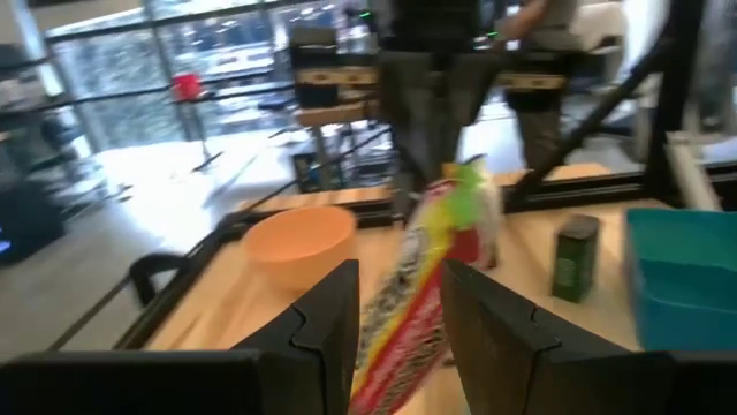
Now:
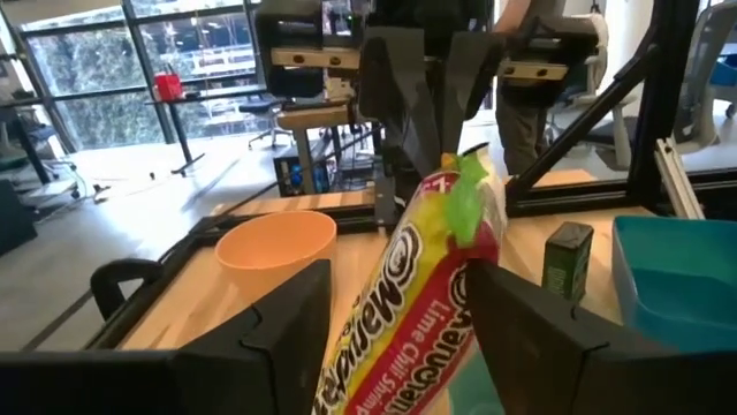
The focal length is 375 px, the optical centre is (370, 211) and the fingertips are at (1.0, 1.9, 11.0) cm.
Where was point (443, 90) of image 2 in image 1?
[449, 103]
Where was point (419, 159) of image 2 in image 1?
[426, 165]
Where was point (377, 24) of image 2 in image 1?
[388, 49]
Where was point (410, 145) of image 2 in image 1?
[418, 152]
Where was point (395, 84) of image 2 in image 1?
[404, 101]
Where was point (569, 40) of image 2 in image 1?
[562, 55]
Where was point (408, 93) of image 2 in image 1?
[415, 108]
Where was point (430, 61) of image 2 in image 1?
[437, 77]
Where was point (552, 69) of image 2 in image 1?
[547, 80]
